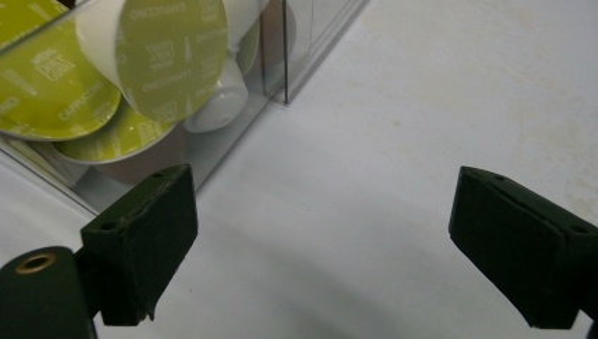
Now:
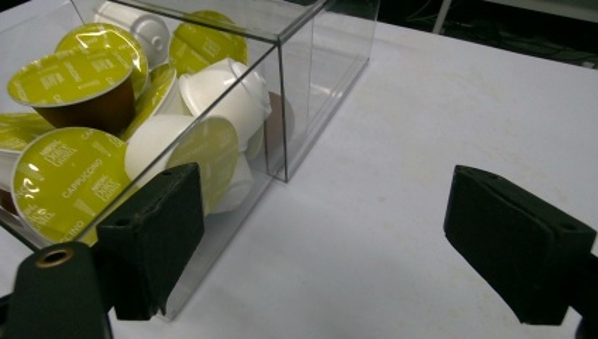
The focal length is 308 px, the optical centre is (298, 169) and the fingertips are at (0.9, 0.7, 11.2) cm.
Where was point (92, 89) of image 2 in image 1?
out of view
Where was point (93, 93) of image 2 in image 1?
out of view
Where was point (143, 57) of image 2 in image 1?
out of view
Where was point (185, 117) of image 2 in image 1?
out of view
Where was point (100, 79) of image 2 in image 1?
out of view
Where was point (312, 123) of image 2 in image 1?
[315, 44]
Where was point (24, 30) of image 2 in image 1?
out of view
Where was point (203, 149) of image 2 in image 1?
[179, 11]
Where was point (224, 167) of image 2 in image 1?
[210, 56]
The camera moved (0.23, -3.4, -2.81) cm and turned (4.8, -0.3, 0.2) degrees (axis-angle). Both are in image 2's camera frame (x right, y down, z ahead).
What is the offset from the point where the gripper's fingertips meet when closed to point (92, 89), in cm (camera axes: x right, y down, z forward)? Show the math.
Same point in image 1: out of view, so can't triangulate
Depth by eye ~ 13.4 cm
Right of the camera = (x - centre x) * depth / focal length = (92 - 298) * 13.4 / 308 = -9.0 cm
Down from the camera = (y - centre y) * depth / focal length = (89 - 169) * 13.4 / 308 = -3.5 cm
From the fingertips = (right, down, depth) - fingertips = (-9.0, -3.5, 13.4) - (0.9, 0.7, 11.2) = (-9.9, -4.2, 2.2) cm
Between the fingers? no
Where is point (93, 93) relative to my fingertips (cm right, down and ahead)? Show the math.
Same point in image 1: out of view, so can't triangulate
Depth by eye ~ 13.3 cm
Right of the camera = (x - centre x) * depth / focal length = (93 - 298) * 13.3 / 308 = -8.9 cm
Down from the camera = (y - centre y) * depth / focal length = (93 - 169) * 13.3 / 308 = -3.3 cm
From the fingertips = (right, down, depth) - fingertips = (-8.9, -3.3, 13.3) - (0.9, 0.7, 11.2) = (-9.8, -4.0, 2.1) cm
Between the fingers? no
